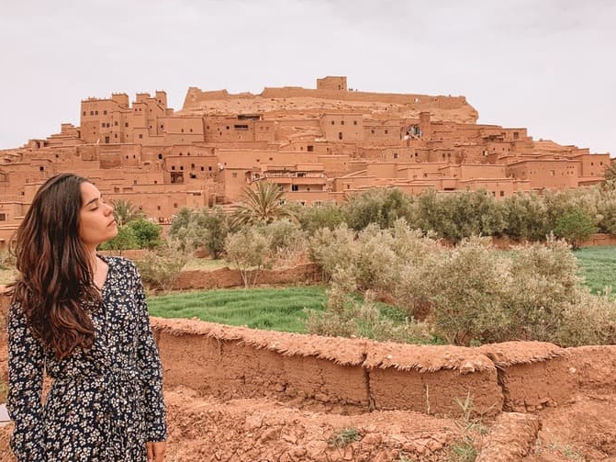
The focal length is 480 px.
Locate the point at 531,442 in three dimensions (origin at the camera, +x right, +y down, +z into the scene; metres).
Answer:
(1.50, 1.42, 3.27)

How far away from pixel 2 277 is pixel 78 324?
16.4 meters

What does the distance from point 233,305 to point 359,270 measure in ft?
9.94

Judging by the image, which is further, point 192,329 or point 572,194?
point 572,194

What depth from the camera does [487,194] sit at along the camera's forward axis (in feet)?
81.4

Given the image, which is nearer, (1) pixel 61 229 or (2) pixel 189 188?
(1) pixel 61 229

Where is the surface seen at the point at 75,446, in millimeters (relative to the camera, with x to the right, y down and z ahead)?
(-950, 880, 1916)

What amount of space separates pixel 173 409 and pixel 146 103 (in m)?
44.6

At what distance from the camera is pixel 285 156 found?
37.5 meters

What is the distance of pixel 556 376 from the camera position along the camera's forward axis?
4.09 m

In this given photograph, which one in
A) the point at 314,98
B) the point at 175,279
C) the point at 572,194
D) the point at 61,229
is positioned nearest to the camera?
the point at 61,229

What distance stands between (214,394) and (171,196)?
27.6 m

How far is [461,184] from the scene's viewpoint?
1264 inches

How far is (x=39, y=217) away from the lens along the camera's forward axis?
1959mm

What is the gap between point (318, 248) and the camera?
14.2m

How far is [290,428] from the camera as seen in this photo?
3.94 m

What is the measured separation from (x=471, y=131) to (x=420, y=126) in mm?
5376

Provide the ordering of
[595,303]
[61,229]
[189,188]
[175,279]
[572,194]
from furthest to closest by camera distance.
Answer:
1. [189,188]
2. [572,194]
3. [175,279]
4. [595,303]
5. [61,229]

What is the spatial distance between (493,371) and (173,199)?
96.7ft

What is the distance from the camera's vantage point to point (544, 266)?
662 centimetres

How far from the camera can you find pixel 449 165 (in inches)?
1326

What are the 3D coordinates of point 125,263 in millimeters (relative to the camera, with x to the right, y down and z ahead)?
(-876, 153, 2248)
